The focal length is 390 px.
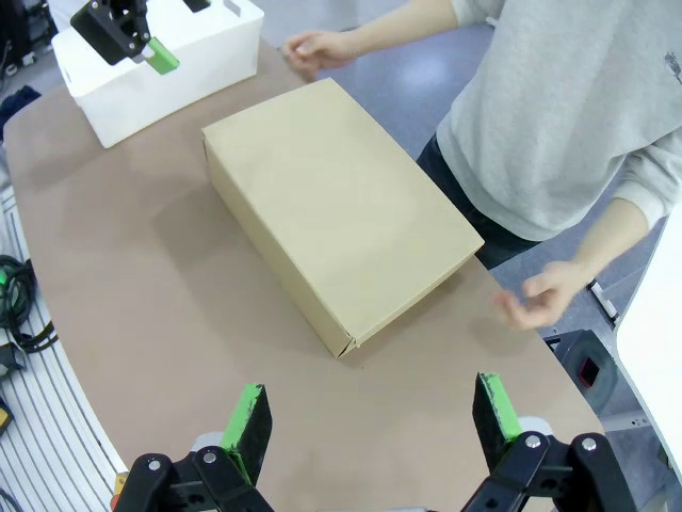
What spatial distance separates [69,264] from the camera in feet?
1.608

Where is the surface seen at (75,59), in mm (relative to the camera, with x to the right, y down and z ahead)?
(-505, -392, 535)

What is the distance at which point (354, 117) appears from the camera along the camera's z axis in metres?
0.511

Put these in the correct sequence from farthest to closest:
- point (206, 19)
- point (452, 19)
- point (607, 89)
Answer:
point (206, 19)
point (452, 19)
point (607, 89)

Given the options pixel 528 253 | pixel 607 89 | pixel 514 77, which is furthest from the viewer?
pixel 528 253

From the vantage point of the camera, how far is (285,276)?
0.486m

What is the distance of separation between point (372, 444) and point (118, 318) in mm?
385

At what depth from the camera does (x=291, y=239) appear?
0.426 meters

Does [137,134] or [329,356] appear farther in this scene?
[137,134]

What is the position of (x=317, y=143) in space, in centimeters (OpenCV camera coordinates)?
(-3.0, -15.7, 48.3)

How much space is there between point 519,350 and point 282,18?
2.622m

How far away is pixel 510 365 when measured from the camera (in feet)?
1.737

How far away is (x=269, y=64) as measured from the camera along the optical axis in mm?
706

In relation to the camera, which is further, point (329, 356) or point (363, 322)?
point (329, 356)

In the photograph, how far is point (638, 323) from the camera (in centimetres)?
57.6

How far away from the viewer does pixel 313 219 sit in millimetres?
439

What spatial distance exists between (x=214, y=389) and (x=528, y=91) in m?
0.612

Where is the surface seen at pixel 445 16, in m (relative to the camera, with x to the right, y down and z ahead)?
(0.181, -0.423, 0.545)

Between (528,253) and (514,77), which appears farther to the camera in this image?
(528,253)

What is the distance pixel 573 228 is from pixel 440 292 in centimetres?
166.9

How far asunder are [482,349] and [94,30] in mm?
592

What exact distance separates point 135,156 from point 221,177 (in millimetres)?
221

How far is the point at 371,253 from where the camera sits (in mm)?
433
